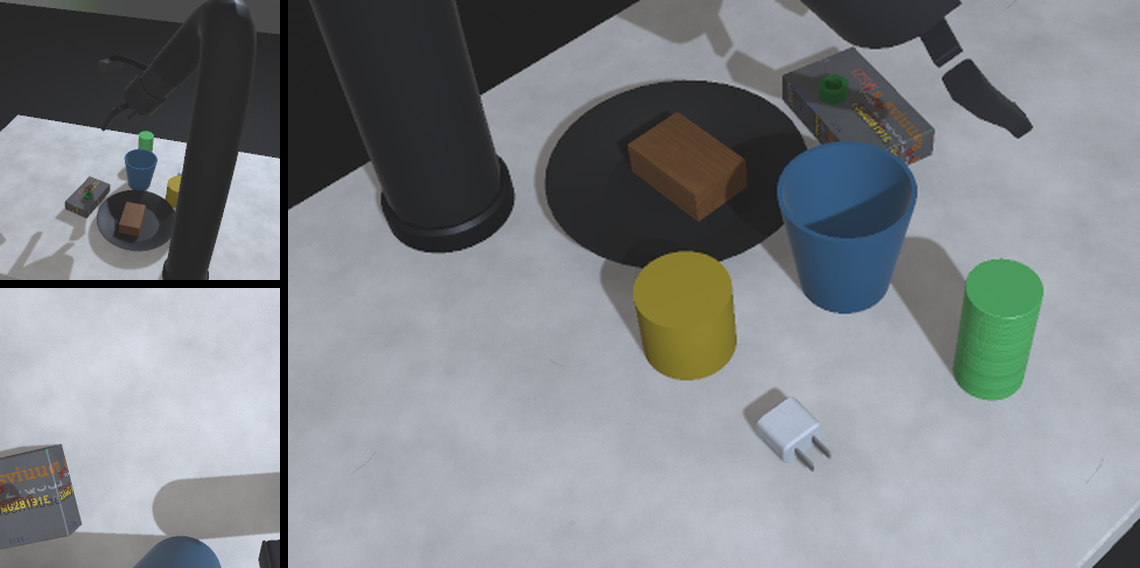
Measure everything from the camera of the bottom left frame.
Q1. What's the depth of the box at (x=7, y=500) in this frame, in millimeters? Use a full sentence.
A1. Relative to the camera, the box at (x=7, y=500) sits at a depth of 273 mm.

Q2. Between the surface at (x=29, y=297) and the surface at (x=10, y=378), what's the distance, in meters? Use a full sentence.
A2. The Euclidean distance from the surface at (x=29, y=297) to the surface at (x=10, y=378) measures 0.058 m.

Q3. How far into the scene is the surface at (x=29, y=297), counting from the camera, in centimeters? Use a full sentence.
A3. The z-distance from the camera to the surface at (x=29, y=297) is 28.4 cm.

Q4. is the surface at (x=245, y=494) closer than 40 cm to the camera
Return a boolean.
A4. true

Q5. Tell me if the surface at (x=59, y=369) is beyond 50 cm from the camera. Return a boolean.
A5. false

